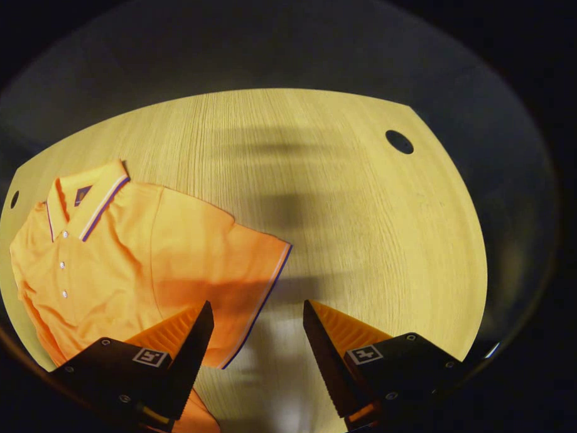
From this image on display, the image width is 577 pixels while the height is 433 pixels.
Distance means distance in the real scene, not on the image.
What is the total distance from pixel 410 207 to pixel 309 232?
14.2 centimetres

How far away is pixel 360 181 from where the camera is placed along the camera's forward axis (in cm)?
22.3

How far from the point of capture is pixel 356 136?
0.257 metres

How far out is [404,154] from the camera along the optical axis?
0.259 meters

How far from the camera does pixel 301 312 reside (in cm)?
16.1

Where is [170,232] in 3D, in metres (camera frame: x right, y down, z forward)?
(-0.113, 0.018, 0.170)

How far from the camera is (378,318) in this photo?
16.4 cm

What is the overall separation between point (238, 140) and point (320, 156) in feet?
0.336

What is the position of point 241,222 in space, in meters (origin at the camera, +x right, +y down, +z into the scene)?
(-0.044, 0.006, 0.186)

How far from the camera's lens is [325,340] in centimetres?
9.0

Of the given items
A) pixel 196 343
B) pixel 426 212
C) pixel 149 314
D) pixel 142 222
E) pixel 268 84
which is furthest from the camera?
pixel 268 84

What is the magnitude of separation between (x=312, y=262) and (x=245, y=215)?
81 millimetres

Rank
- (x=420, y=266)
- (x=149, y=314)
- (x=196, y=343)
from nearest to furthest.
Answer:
(x=196, y=343)
(x=149, y=314)
(x=420, y=266)

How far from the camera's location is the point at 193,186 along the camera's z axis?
0.194 m

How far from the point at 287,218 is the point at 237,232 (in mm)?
51

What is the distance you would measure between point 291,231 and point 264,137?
5.42 inches

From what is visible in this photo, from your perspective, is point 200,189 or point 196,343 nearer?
point 196,343

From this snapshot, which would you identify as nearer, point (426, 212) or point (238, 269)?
point (238, 269)

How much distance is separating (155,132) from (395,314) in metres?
0.401

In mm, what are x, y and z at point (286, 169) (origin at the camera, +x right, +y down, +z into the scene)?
(-1, -58, 216)

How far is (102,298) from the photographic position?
12.0 cm

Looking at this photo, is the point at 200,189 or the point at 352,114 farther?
the point at 352,114

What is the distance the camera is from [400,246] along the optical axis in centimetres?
19.8
